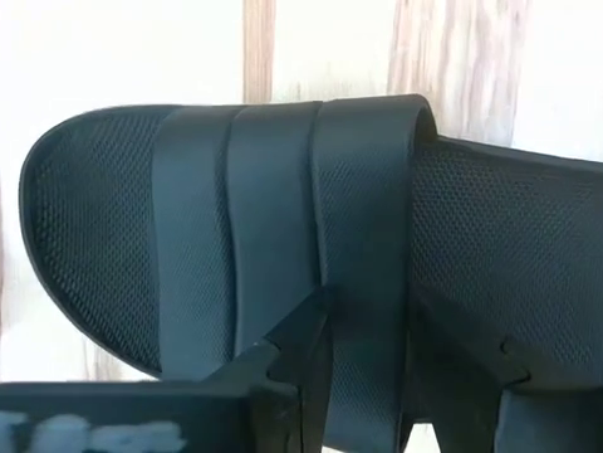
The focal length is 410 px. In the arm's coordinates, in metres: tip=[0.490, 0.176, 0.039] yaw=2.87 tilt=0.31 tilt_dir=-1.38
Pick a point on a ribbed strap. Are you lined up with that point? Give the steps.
Ribbed strap: at (284, 213)
Spot straight below the gripper: (374, 297)
Offset right in the picture ~ -0.025 m
Offset up in the picture ~ 0.022 m
Picture right, in the arm's axes = (cos(yaw), sin(yaw)) = (cos(2.87), sin(2.87)) = (-0.963, 0.268)
Picture up, in the arm's axes = (-sin(yaw), cos(yaw)) = (-0.268, -0.963)
Move = offset right * picture right + offset up * picture up = -0.025 * (-0.963, 0.268) + 0.022 * (-0.268, -0.963) = (0.018, -0.028) m
Goal = tip + move = (0.490, 0.176) + (0.018, -0.028) = (0.508, 0.148) m
Distance to move = sqrt(0.018**2 + (-0.028)**2) = 0.033 m
Lined up (within 0.02 m)? 0.033 >= 0.02, so no
